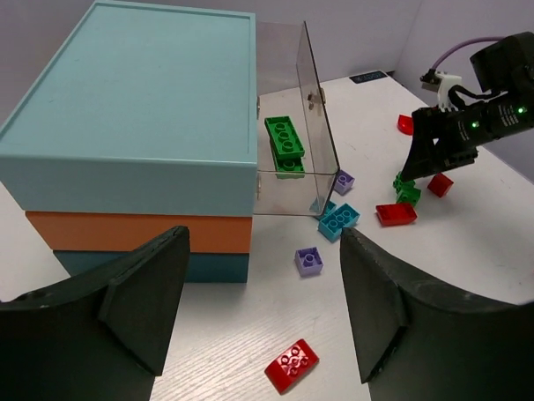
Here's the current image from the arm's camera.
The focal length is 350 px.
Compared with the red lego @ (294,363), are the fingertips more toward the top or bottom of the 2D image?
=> Top
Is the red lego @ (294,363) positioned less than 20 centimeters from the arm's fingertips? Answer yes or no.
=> No
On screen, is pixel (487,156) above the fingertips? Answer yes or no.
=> Yes
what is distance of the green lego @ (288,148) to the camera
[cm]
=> 40.0 centimeters
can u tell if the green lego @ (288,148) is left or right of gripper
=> Right
